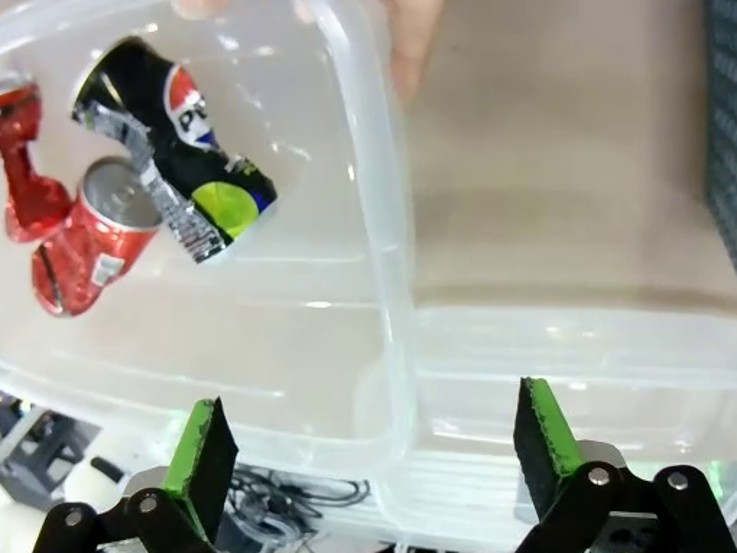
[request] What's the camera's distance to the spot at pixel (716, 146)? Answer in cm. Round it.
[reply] 27
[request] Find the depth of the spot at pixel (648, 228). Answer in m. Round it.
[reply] 0.33
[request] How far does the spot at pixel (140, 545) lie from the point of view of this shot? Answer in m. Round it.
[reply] 0.09
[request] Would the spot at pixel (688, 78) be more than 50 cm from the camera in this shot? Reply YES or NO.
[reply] NO
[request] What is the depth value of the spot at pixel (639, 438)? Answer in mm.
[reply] 441
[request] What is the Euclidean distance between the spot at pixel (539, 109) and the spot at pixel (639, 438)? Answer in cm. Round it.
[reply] 33
